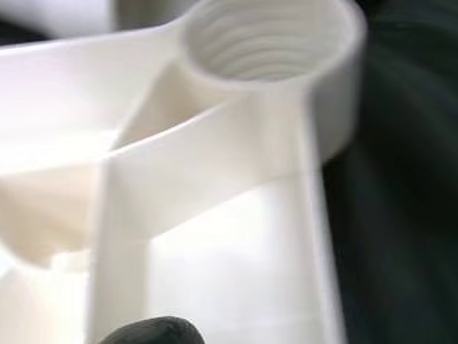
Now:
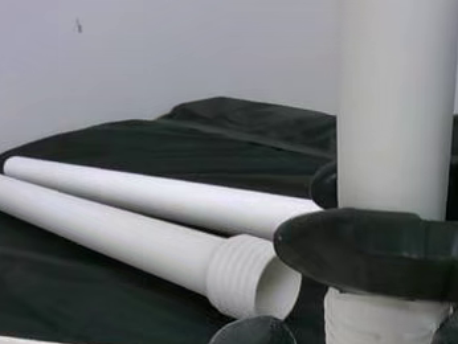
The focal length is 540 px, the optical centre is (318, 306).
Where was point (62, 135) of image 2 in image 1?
out of view
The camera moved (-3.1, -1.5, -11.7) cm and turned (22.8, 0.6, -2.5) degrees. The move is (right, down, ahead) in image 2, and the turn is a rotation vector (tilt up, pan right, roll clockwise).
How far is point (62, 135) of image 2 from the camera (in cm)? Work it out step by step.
Same point in image 1: out of view, so can't triangulate
Depth: about 63.2 cm
